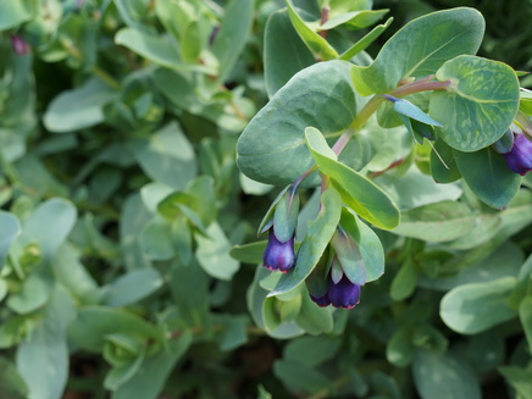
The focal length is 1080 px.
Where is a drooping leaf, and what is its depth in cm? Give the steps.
Pixel: (421, 49)
Edge pixels: (355, 86), (481, 16)
Size in the image = √((481 − 355)² + (86 − 16)²) = 144 px
Real size ≈ 4.9 cm
Depth = focal length × real size ÷ size in the image = 1080 × 4.9 ÷ 144 = 36.8 cm
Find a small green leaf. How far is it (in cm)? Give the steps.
Pixel: (291, 122)
Edge pixels: (244, 173), (350, 82)
Size in the image = √((350 − 244)² + (173 − 82)²) = 140 px
Real size ≈ 4.8 cm
Depth = focal length × real size ÷ size in the image = 1080 × 4.8 ÷ 140 = 37.0 cm
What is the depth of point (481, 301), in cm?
48.2
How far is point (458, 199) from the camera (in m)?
0.482
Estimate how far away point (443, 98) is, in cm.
36.5
